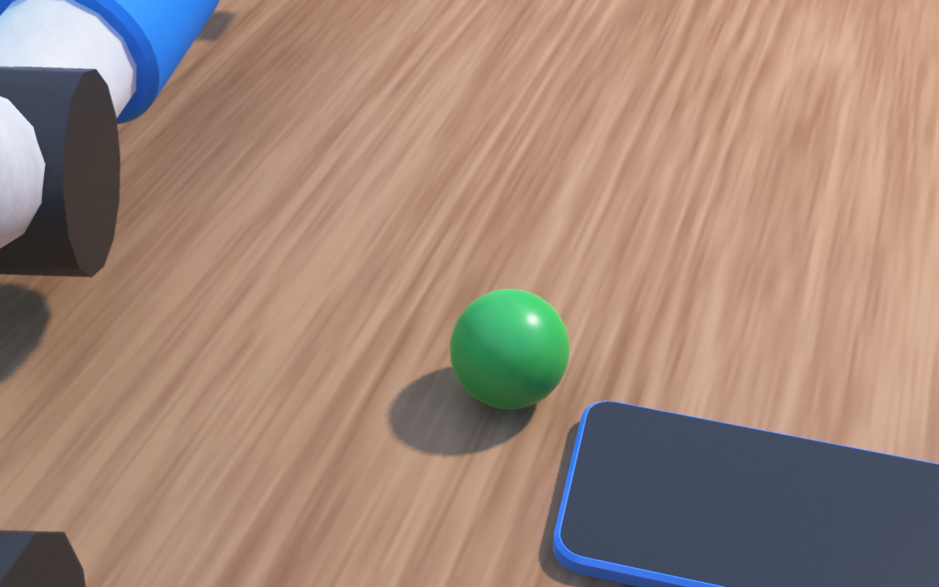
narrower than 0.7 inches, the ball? no
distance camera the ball 16.7 inches
